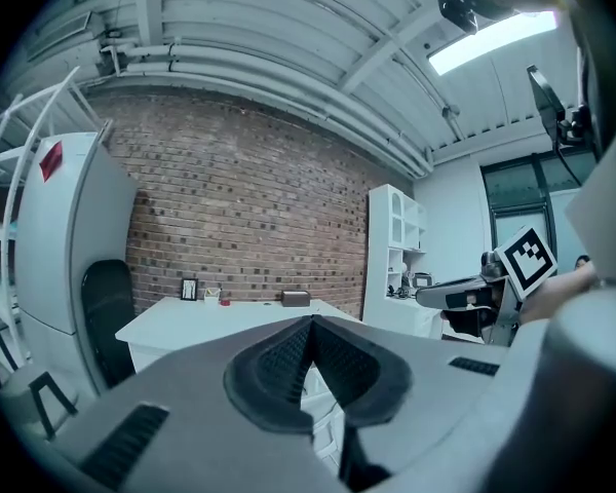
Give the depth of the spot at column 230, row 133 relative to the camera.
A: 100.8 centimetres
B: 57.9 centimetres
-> A: 100.8 centimetres
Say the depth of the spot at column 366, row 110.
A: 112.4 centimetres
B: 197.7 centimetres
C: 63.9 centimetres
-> A: 112.4 centimetres
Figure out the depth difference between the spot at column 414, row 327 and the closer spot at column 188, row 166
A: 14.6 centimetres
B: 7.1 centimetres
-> A: 14.6 centimetres
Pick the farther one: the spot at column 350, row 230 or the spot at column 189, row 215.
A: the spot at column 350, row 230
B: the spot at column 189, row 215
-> A: the spot at column 350, row 230
